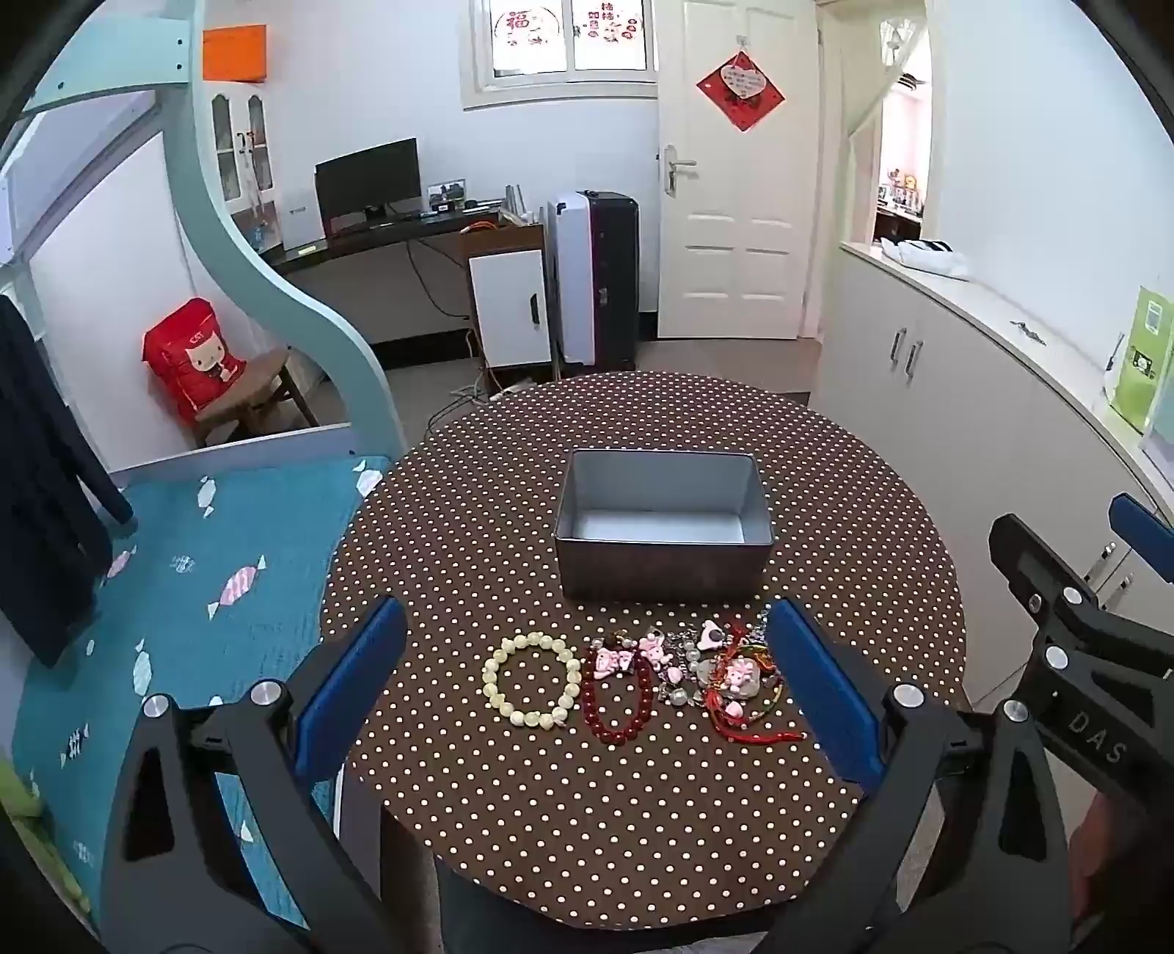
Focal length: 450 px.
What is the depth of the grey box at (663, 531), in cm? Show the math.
True span ~ 11.7 cm
Edge pixels: (662, 602), (666, 451)
Span in pixels = sqrt((666 - 662)**2 + (602 - 451)**2) = 151 px
Depth = focal length * true span / span in pixels = 450 * 11.7 / 151 = 34.9 cm
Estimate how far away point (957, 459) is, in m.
0.797
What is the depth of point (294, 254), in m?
1.507
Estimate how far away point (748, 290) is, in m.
2.133
